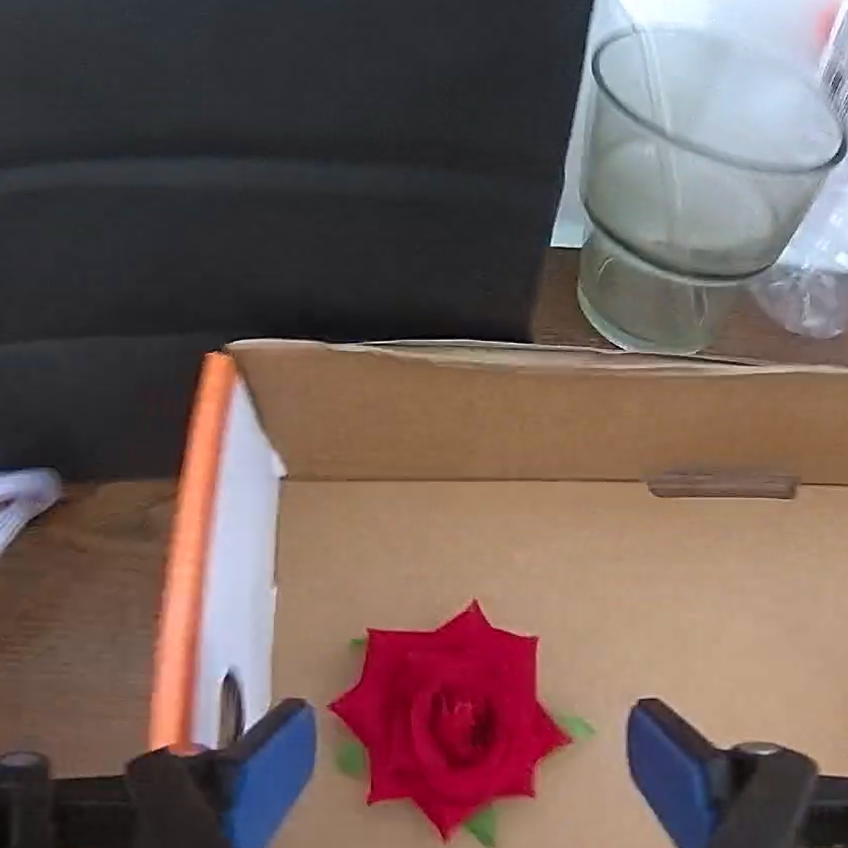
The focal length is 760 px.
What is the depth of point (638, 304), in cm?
26.2
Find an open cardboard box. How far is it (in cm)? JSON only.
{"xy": [638, 416], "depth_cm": 22.0}
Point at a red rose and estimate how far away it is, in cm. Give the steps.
Location: (450, 720)
Endpoints: (416, 630), (487, 809)
Size in pixels = sqrt((487 - 416)^2 + (809 - 630)^2) = 193 px
Physical size ≈ 5.3 cm
Depth = focal length * physical size / size in pixels = 760 * 5.3 / 193 = 20.9 cm
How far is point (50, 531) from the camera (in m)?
0.24
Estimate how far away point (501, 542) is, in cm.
24.6
